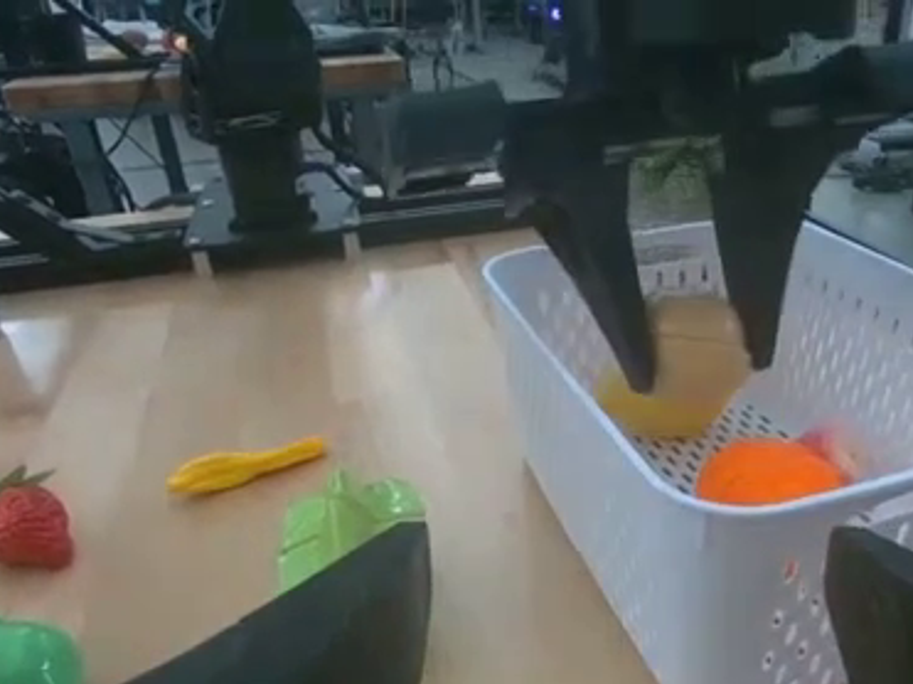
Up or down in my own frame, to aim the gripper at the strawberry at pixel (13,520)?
Down.
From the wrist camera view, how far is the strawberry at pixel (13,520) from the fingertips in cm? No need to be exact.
Approximately 28 centimetres.
